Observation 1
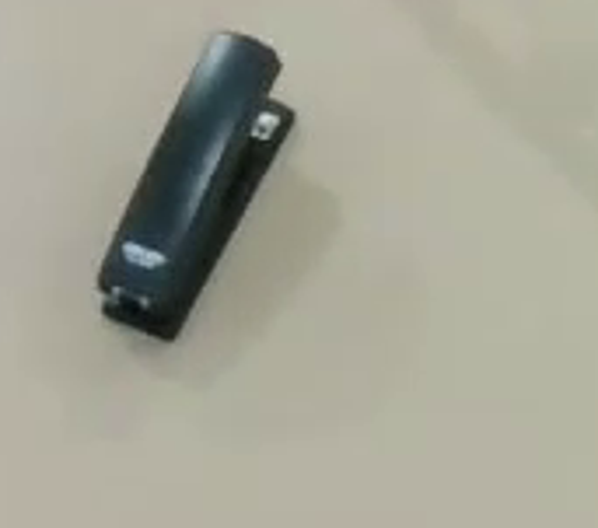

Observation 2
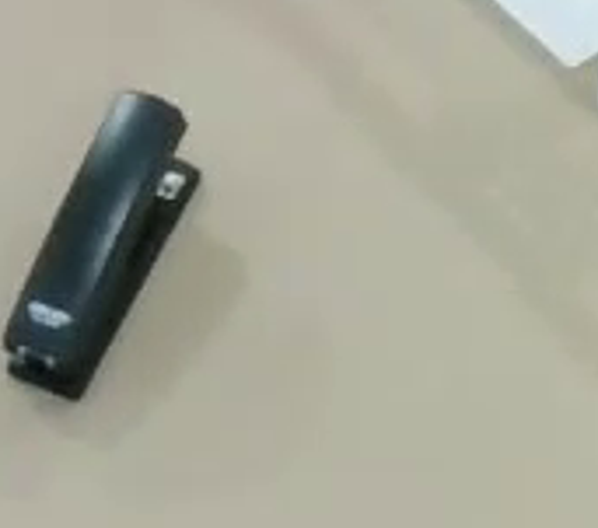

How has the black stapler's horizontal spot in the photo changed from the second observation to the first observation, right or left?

right

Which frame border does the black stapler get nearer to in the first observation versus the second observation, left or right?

right

